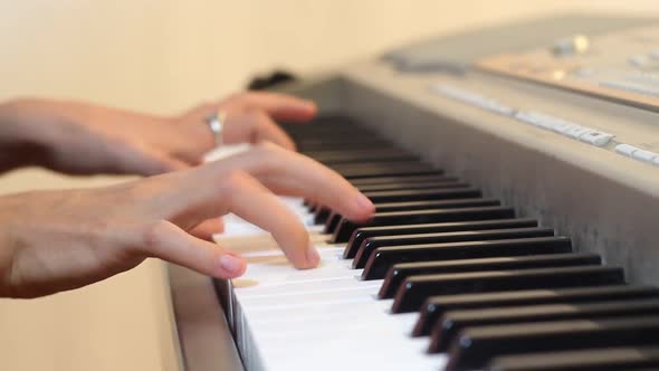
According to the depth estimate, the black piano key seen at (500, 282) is 437 mm from the camera.
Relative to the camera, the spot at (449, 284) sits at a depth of 436 mm.
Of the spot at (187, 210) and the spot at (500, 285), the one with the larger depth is the spot at (187, 210).
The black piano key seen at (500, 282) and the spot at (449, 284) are 18 mm apart.
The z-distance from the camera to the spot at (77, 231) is 498 mm.
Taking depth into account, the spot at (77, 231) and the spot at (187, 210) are 45 mm apart.
